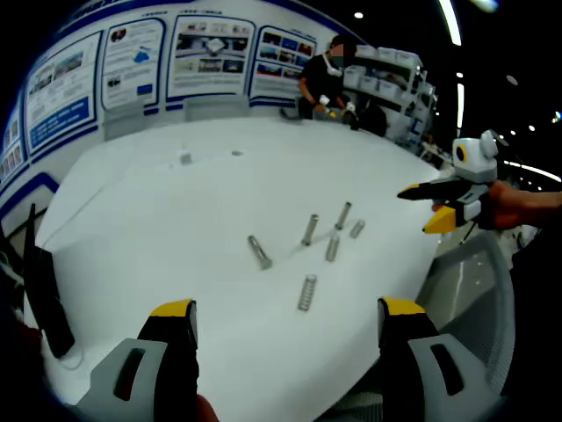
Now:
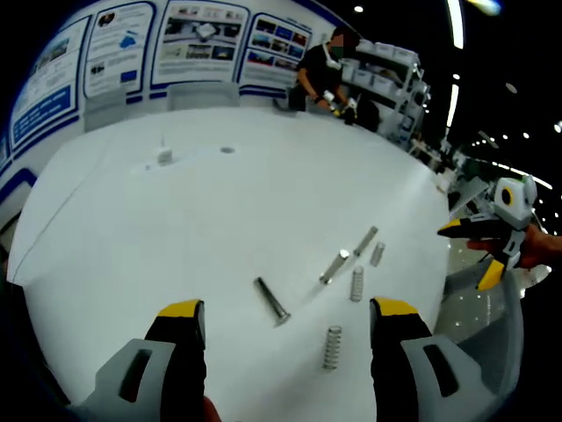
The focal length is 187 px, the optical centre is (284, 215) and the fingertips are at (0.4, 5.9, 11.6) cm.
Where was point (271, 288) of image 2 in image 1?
[260, 244]
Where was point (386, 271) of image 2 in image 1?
[365, 241]
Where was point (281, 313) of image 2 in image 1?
[266, 259]
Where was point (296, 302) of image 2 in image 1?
[280, 256]
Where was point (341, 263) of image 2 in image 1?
[315, 223]
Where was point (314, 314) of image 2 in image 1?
[294, 266]
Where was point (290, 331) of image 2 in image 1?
[272, 277]
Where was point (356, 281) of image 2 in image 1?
[333, 245]
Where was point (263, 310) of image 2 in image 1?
[253, 259]
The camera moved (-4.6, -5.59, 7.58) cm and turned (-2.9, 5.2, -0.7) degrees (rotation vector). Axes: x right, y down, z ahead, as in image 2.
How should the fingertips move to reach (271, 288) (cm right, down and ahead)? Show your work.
Match in image 1: (260, 244)
Lens distortion: small
Corrected for the turn = (260, 244) rotated by (2.9, -5.2, 0.7) degrees = (242, 234)
Disparity in y = 234 - 288 = -54 px
Pixels from centre = 234 - 215 = 19 px
Depth = (focal length * move down - pixels from centre * move ahead) / disparity = (187 * (-5.59) - 19 * 7.58) / (-54) = (-1045.33 - 144.02) / (-54) = -1189.35 / (-54) = 22.0 cm
Right of the camera: about -1.6 cm
Down from the camera: about 9.2 cm
Offset = (right, down, depth) - fingertips = (-1.6, 9.2, 22.0) - (0.4, 5.9, 11.6) = (-2.0, 3.3, 10.4) cm
Between the fingers? no
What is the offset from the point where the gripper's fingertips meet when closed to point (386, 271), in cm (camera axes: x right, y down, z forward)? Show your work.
Match in image 1: (365, 241)
Lens distortion: too large to triangulate
Estimated depth: about 27.3 cm
Right of the camera: about 17.5 cm
Down from the camera: about 9.5 cm
Offset = (right, down, depth) - fingertips = (17.5, 9.5, 27.3) - (0.4, 5.9, 11.6) = (17.1, 3.6, 15.7) cm
Between the fingers? no
